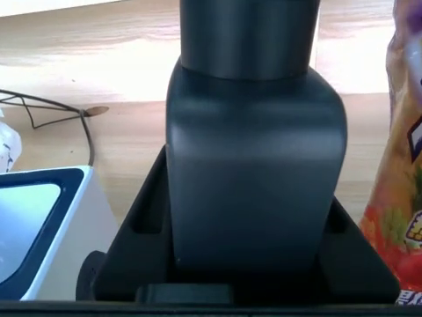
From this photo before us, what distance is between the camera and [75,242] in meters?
0.149

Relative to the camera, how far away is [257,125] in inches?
2.13

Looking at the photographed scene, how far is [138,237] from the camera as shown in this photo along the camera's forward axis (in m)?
0.075

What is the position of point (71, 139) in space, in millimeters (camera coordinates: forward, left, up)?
(399, 197, 28)

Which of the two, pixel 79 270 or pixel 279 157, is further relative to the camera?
pixel 79 270

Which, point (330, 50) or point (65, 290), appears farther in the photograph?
point (330, 50)

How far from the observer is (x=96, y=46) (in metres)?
0.465

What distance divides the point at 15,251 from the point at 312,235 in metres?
0.139

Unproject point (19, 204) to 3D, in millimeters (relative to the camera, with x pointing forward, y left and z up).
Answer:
(162, 111, -27)

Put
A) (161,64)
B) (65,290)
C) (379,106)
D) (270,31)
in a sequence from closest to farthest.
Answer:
(270,31), (65,290), (379,106), (161,64)

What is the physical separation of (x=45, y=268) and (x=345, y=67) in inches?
15.74

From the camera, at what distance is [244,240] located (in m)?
0.067

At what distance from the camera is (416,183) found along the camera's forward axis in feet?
0.345

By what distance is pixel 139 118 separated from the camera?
1.423 feet

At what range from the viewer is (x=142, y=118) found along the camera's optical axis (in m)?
0.432

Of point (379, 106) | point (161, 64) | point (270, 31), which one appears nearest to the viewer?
point (270, 31)

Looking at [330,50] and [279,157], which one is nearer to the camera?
[279,157]

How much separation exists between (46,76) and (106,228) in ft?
1.459

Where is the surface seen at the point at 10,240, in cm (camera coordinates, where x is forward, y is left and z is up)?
(14.1, 10.1, -4.1)

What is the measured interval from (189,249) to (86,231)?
0.115 m

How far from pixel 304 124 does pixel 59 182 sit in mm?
162

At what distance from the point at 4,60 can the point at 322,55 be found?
0.549m

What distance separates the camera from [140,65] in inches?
18.34
